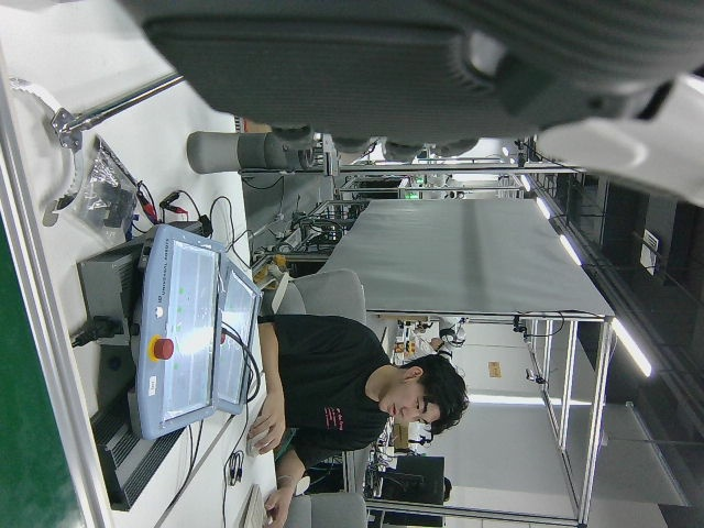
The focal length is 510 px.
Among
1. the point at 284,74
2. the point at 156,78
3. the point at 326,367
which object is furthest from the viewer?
the point at 326,367

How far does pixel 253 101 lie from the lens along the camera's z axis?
0.320 feet

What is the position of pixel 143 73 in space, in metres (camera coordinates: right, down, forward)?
(-0.327, -0.294, 0.790)

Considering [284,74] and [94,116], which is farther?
[94,116]

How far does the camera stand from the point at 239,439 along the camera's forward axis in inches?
45.98

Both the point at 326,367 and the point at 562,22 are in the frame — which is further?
the point at 326,367

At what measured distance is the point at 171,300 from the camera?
0.743 m

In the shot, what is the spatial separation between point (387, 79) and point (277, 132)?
0.175 ft

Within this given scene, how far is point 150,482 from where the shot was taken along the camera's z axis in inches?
31.43

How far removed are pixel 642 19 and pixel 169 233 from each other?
2.420 feet

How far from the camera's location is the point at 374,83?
0.288 feet

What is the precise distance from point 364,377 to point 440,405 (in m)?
0.239

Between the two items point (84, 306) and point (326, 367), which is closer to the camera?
point (84, 306)

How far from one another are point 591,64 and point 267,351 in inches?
53.99

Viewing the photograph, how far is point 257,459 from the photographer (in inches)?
50.93

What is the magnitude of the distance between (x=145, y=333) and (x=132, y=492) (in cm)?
21.6

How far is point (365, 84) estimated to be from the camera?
88 mm

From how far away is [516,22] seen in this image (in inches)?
2.71

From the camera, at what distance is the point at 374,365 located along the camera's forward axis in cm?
149.6

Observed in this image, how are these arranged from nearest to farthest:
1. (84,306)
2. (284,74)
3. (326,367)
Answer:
(284,74) → (84,306) → (326,367)

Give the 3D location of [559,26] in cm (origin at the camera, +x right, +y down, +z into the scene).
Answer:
(2.7, -3.1, 6.8)

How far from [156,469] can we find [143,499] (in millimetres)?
83

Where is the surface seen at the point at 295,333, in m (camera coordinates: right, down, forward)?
(-0.168, 0.207, 1.464)
